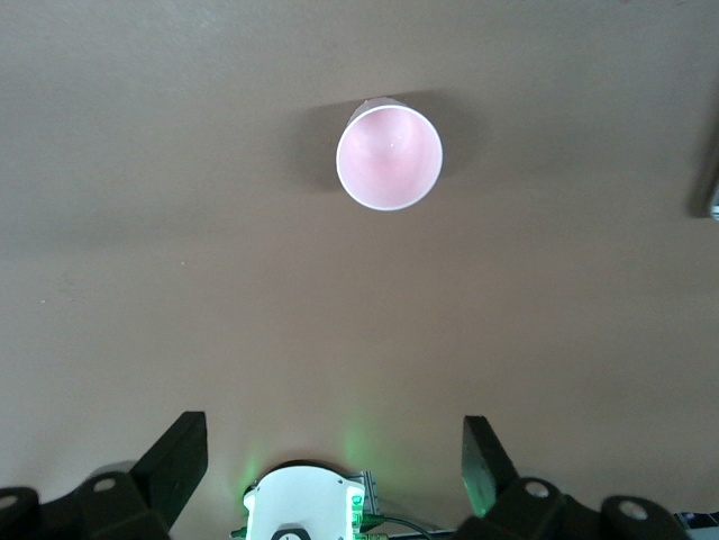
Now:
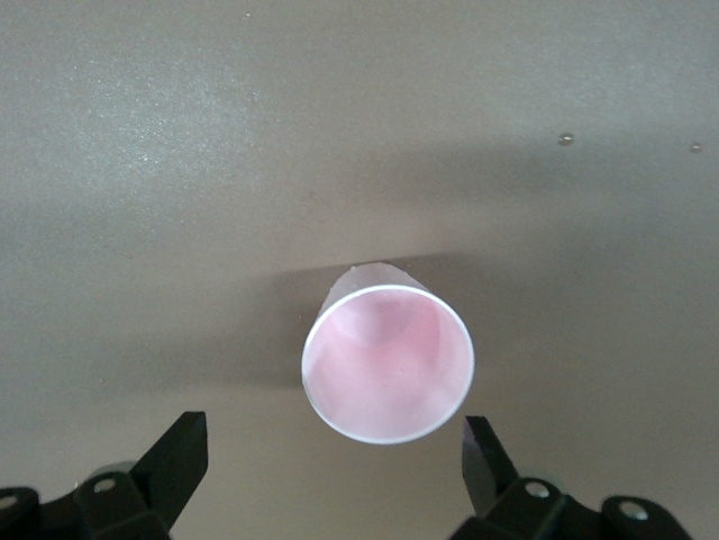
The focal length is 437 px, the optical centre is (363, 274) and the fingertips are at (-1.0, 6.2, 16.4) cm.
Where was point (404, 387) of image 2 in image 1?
[400, 181]
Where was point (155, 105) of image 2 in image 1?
out of view
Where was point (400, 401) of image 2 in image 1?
[398, 189]
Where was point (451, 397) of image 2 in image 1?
[428, 181]
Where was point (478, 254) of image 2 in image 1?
[456, 89]
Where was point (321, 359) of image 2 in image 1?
[346, 162]
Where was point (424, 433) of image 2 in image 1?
[412, 203]
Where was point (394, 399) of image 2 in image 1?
[395, 189]
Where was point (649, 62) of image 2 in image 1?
out of view
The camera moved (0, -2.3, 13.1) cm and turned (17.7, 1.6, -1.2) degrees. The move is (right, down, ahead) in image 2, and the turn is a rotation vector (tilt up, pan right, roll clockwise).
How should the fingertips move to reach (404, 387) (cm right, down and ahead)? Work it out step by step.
Same point in image 1: (400, 181)
Lens distortion: small
Corrected for the turn = (400, 181) rotated by (-17.7, -1.6, 1.2) degrees = (388, 318)
Shift in y = 318 - 387 = -69 px
Pixels from centre = 318 - 274 = 44 px
Depth = (focal length · move down - pixels from centre · move ahead) / shift = (437 · (-2.3) - 44 · 13.1) / (-69) = (-1005.1 - 576.4) / (-69) = -1581.5 / (-69) = 22.9 cm
Right of the camera = (x - centre x) · depth / focal length = (404 - 363) · 22.9 / 437 = 2.1 cm
Down from the camera = (y - centre y) · depth / focal length = (387 - 274) · 22.9 / 437 = 5.9 cm
From the fingertips = (right, down, depth) - fingertips = (2.1, 5.9, 22.9) - (-1.0, 6.2, 16.4) = (3.1, -0.3, 6.5) cm
Would the fingertips close on that exact spot? no
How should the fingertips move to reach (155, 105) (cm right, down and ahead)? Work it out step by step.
Same point in image 1: out of view, so can't triangulate
Depth by eye ≈ 23.6 cm
Right of the camera ≈ -11.3 cm
Down from the camera ≈ -9.3 cm
From the fingertips = (right, down, depth) - fingertips = (-11.3, -9.3, 23.6) - (-1.0, 6.2, 16.4) = (-10.3, -15.5, 7.2) cm
Would the fingertips close on that exact spot? no
